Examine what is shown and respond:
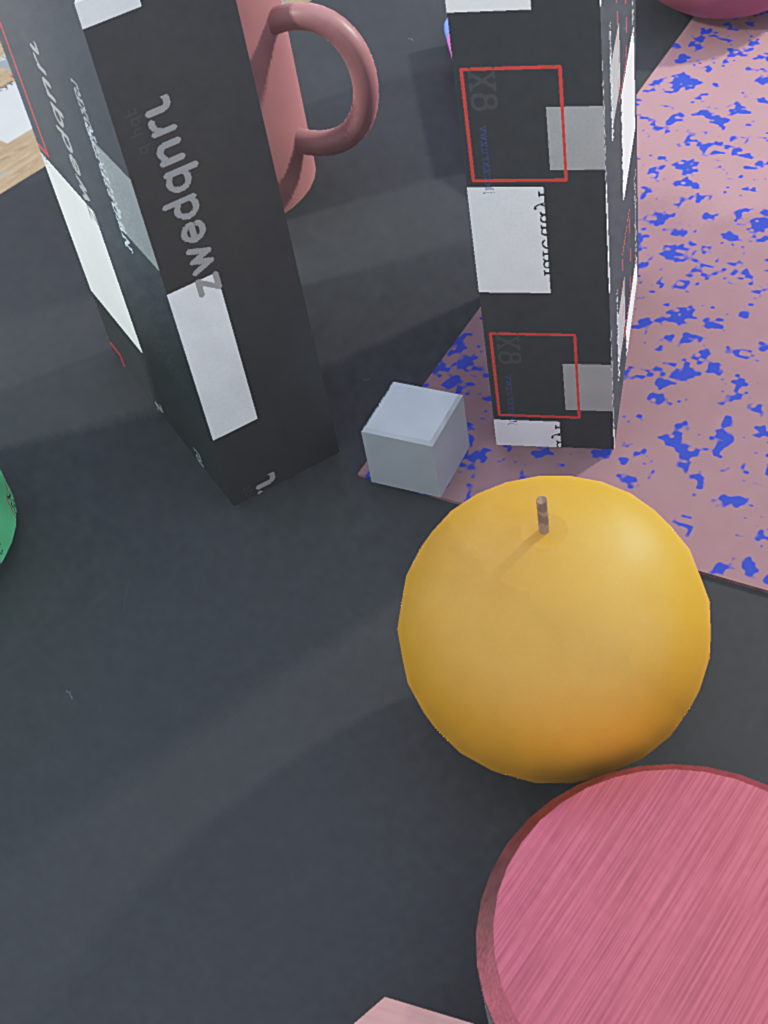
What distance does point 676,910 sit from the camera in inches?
11.14

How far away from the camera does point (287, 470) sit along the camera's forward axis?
1.436 ft

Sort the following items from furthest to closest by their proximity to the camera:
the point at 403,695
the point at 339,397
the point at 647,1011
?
the point at 339,397 > the point at 403,695 > the point at 647,1011

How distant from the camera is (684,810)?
0.299 metres

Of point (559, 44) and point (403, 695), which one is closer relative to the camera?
point (559, 44)

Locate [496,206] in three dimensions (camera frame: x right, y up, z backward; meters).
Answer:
(0.030, 0.083, -0.370)

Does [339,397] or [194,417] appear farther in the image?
[339,397]

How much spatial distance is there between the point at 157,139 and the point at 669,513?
181mm

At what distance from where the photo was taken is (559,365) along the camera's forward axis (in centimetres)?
40.6

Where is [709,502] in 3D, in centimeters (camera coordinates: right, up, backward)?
(9.7, 0.3, -40.6)

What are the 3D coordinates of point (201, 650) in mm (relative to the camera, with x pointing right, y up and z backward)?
(-53, -40, -396)

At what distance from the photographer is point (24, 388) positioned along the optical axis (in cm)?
49.4

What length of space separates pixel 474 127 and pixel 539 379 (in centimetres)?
8.6

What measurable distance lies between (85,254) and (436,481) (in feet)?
0.471

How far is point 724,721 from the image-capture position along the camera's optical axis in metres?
0.354

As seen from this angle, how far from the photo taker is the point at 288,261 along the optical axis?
39.0 centimetres

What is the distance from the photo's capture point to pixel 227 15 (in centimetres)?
33.7

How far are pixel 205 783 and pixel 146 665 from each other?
1.85 inches

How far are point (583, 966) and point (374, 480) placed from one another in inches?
7.43

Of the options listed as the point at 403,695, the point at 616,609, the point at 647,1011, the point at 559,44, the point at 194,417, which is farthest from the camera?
the point at 194,417

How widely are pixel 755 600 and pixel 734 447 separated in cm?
6.0

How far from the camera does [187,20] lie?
13.09 inches
